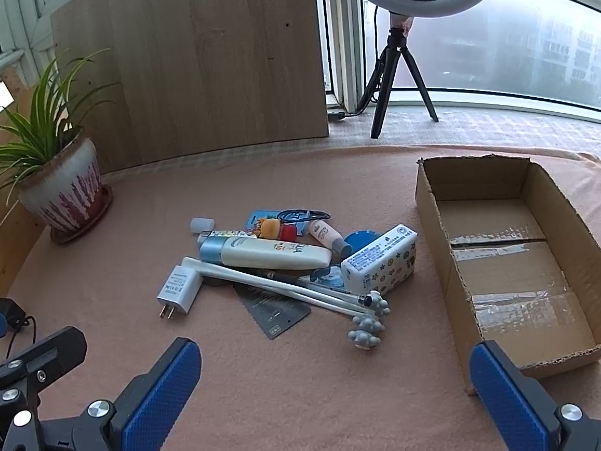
Prompt: If a scanner bar swept this photo starting at its right side, which would it pass over sooner, the white tissue pack or the cream lotion tube?
Response: the white tissue pack

Prompt: From the camera's view, which side of the white tissue pack should you push, left or right, to slide it away from the dark card at column 271, row 309?
Response: left

Prompt: If the image were rotated 180 degrees, which side would the white charger plug be on, left or right?
Response: right

Prompt: Which of the white charger plug or the grey knobbed massager would come nearer the other if slid leftward in the camera's view?
Response: the grey knobbed massager

Prompt: Does the left half of the photo contain more or less of the empty cardboard box at column 525, row 263 than the right half?
Response: less

